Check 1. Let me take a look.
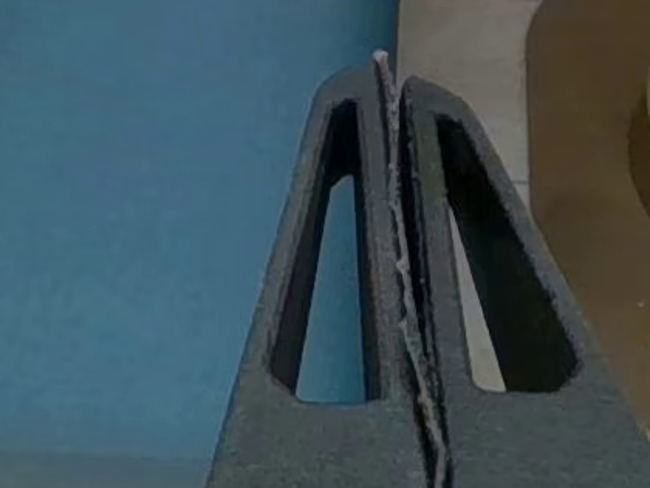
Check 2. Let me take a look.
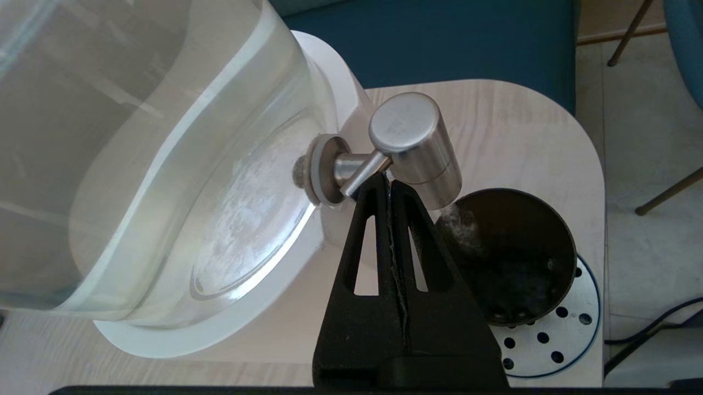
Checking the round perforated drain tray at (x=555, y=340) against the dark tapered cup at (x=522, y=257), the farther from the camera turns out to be the round perforated drain tray.
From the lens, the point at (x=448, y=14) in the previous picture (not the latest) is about 137.7 centimetres away.
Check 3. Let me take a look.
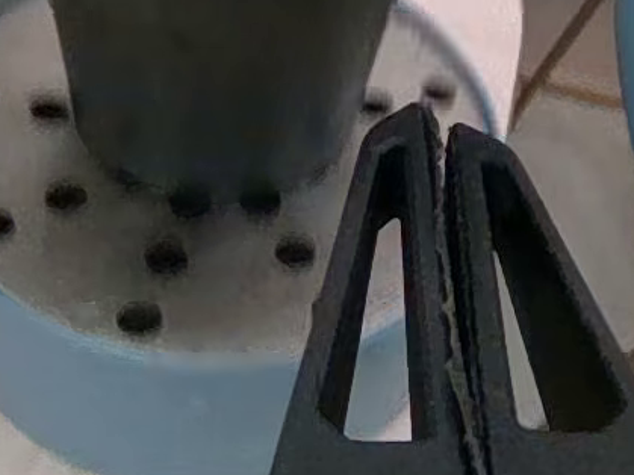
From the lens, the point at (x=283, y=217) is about 19.3 centimetres away.
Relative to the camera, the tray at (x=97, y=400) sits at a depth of 18.5 centimetres.
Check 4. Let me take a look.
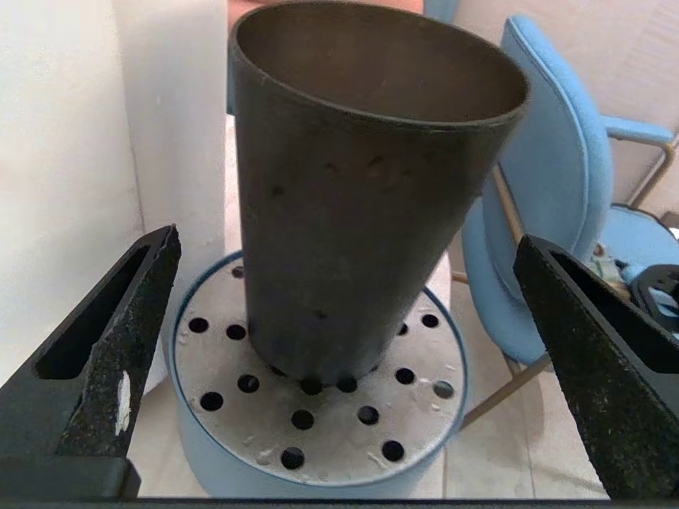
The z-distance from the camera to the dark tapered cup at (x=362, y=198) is 10.6 centimetres.
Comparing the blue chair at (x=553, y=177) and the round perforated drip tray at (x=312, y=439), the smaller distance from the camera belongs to the round perforated drip tray.
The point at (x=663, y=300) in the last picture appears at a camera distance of 40.3 centimetres.
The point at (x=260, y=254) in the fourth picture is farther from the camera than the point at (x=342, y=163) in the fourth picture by 3.4 centimetres.
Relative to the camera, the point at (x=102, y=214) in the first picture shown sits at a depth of 61.7 centimetres.
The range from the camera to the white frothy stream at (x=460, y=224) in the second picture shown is 21.1 centimetres.
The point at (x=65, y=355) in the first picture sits 56.4 centimetres from the camera.
